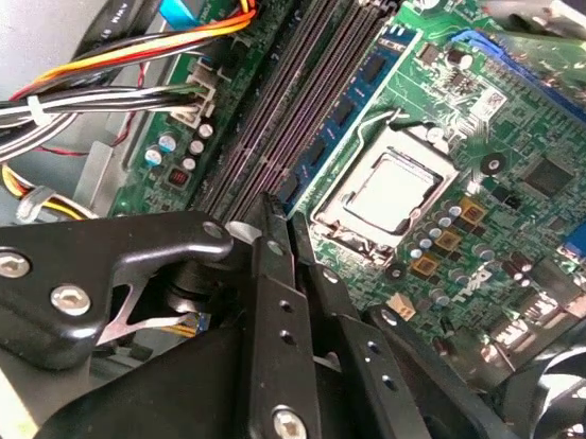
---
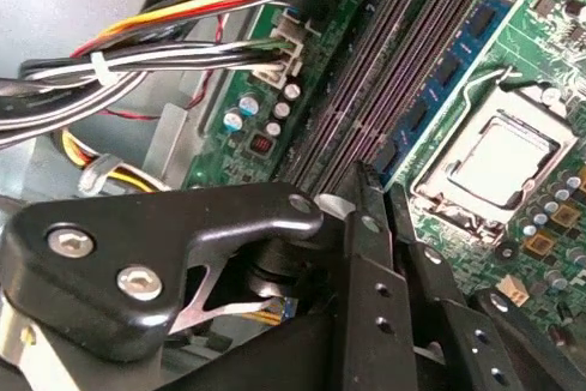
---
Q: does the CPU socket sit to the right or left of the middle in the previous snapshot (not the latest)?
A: Right.
